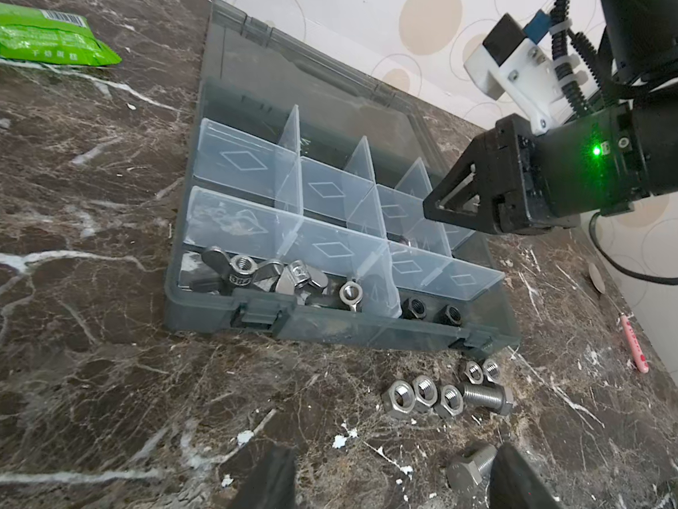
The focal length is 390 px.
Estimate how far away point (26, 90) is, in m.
0.28
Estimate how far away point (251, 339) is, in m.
0.27
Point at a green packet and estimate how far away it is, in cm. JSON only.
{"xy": [19, 32], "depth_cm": 27.7}
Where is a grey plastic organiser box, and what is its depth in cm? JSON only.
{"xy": [297, 188], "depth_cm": 29.4}
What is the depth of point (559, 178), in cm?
24.5
